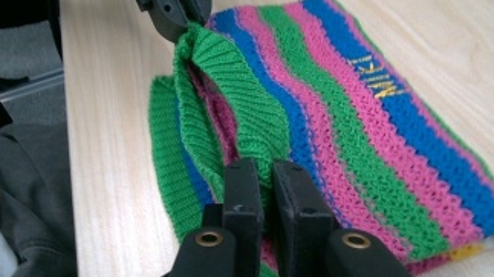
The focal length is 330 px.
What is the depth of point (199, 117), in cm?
14.2
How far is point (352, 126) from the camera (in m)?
0.139
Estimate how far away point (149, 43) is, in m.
0.245
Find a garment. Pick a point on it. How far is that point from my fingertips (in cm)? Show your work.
Where the fingertips would meet: pixel (255, 179), depth ~ 11.2 cm
Garment: pixel (285, 89), depth ~ 16.7 cm
Ahead = object depth - fingertip depth = 16.7 - 11.2 = 5.5 cm
Right of the fingertips ~ 1.9 cm
Down from the fingertips ~ -4.2 cm
Total distance = sqrt(ahead**2 + right**2 + down**2) = sqrt(5.5**2 + 1.9**2 + (-4.2)**2) = 7.2 cm
